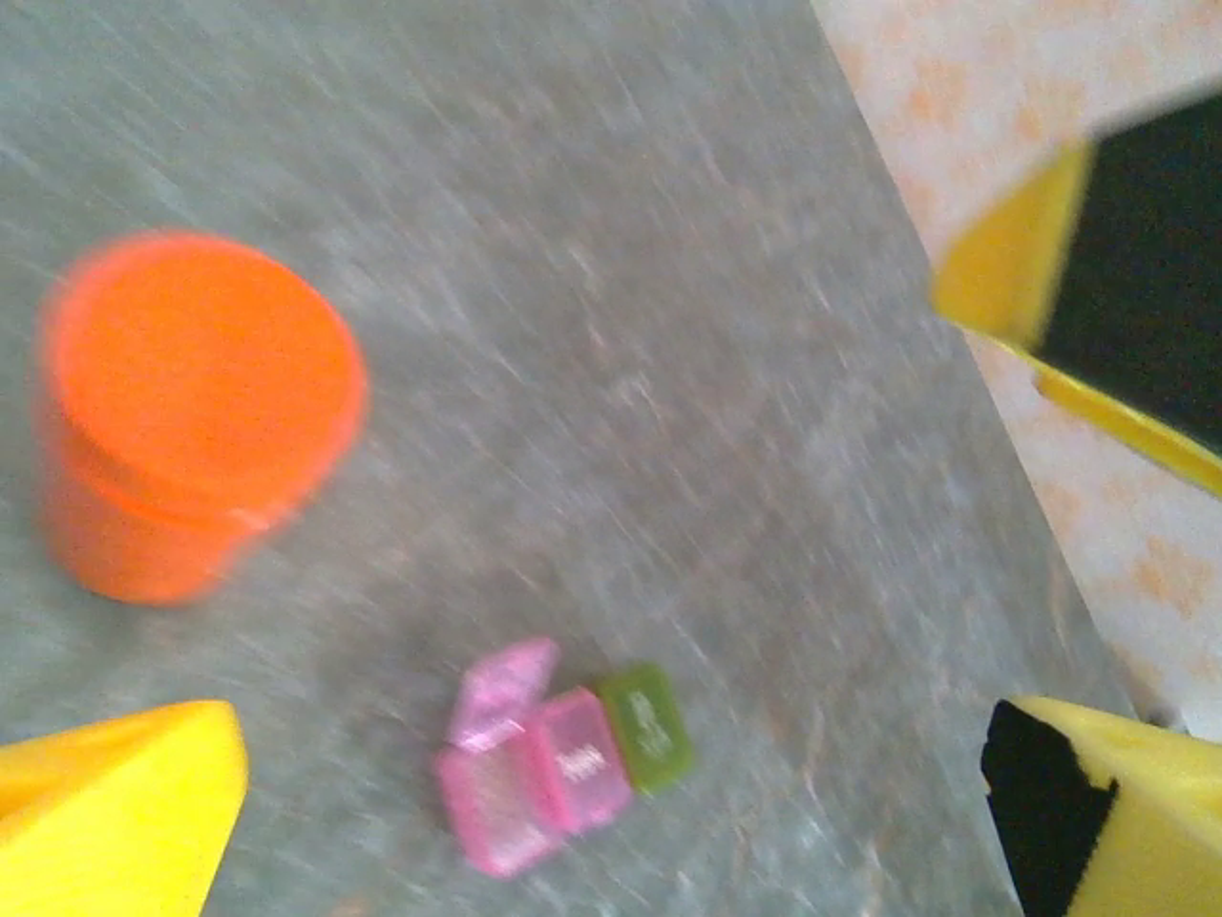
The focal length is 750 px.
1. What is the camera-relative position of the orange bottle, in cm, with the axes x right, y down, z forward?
(-7.1, -1.4, 13.3)
